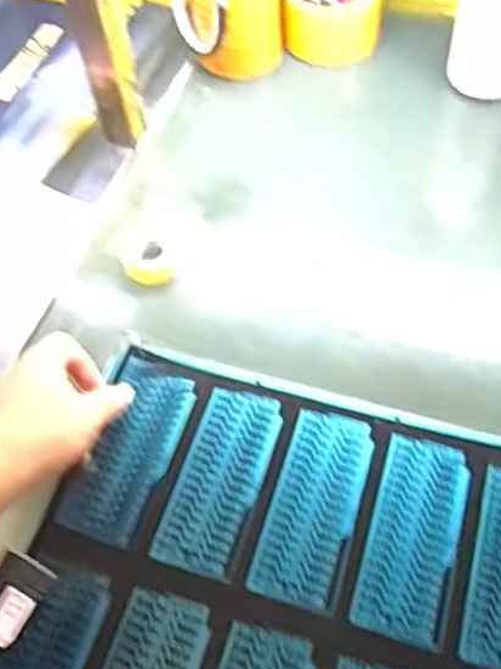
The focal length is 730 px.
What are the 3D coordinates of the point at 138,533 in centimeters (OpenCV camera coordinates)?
(-7.1, 12.6, 47.5)

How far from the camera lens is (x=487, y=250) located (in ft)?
1.96

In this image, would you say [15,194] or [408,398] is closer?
[408,398]

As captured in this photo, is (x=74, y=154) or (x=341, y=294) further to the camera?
(x=74, y=154)

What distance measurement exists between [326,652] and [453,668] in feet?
0.24

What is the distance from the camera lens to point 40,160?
0.65 meters

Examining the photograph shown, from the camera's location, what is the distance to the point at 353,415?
508 mm

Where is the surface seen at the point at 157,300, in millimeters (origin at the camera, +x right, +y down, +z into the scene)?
(-73, -27, 576)

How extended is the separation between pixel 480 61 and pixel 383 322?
264 mm

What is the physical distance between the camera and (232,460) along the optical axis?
19.57 inches

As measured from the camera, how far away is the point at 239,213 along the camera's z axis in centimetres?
62.7

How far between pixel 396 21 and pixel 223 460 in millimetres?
485

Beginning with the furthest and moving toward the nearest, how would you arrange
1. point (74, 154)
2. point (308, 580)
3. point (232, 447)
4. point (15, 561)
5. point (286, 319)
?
point (74, 154) → point (286, 319) → point (232, 447) → point (308, 580) → point (15, 561)

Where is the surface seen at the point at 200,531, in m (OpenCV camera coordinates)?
(-0.031, 0.124, 0.473)

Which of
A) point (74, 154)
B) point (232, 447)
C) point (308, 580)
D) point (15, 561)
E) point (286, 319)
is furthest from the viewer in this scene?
point (74, 154)

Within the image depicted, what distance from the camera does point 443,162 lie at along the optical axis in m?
0.66

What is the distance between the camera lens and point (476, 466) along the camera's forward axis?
48.0cm

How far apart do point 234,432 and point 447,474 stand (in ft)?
0.47

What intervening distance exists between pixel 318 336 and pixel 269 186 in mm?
158

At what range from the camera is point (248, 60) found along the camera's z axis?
0.71 metres

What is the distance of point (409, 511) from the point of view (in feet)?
1.54

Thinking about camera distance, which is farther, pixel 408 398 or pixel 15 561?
pixel 408 398

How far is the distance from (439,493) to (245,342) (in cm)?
17.8
